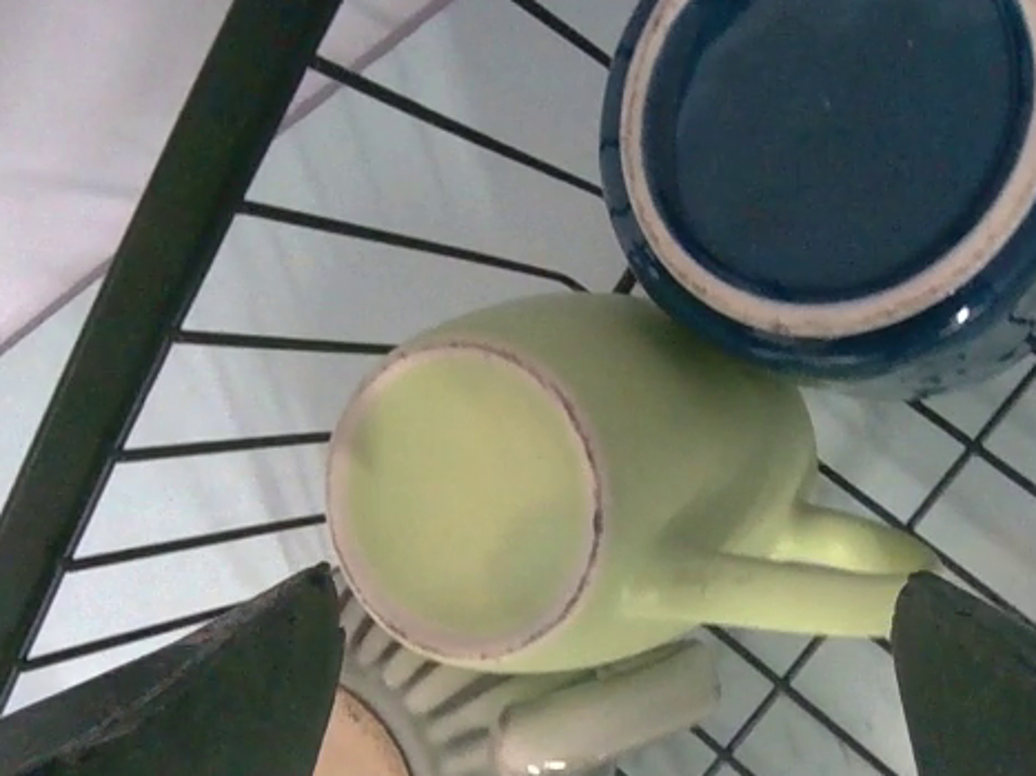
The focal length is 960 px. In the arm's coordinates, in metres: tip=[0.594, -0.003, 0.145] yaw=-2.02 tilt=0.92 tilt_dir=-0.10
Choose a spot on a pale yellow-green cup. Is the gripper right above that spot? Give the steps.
Pale yellow-green cup: at (573, 462)
Where the gripper would land: (614, 592)
Offset right in the picture ≈ -0.005 m
Offset up in the picture ≈ 0.020 m
Picture right, in the arm's axes = (cos(yaw), sin(yaw)) = (cos(-2.02), sin(-2.02)) = (-0.434, -0.901)
Picture up, in the arm's axes = (-sin(yaw), cos(yaw)) = (0.901, -0.434)
Move = offset right · picture right + offset up · picture up = -0.005 · (-0.434, -0.901) + 0.020 · (0.901, -0.434) = (0.020, -0.004) m
Target = tip + move = (0.594, -0.003) + (0.020, -0.004) = (0.614, -0.007) m
Length of the move = √(0.020² + (-0.004)²) = 0.02040 m
Lined up (within 0.02 m)? 0.02040 ≥ 0.02, so no
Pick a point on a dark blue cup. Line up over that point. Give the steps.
Dark blue cup: at (881, 156)
Where the gripper would land: (614, 592)
Offset right in the picture ≈ 0.037 m
Offset up in the picture ≈ 0.068 m
Picture right, in the arm's axes = (cos(yaw), sin(yaw)) = (cos(-2.02), sin(-2.02)) = (-0.434, -0.901)
Picture up, in the arm's axes = (-sin(yaw), cos(yaw)) = (0.901, -0.434)
Move = offset right · picture right + offset up · picture up = 0.037 · (-0.434, -0.901) + 0.068 · (0.901, -0.434) = (0.045, -0.063) m
Target = tip + move = (0.594, -0.003) + (0.045, -0.063) = (0.639, -0.066) m
Length of the move = √(0.045² + (-0.063)²) = 0.077 m
Lined up already (within 0.02 m)? 0.077 ≥ 0.02, so no
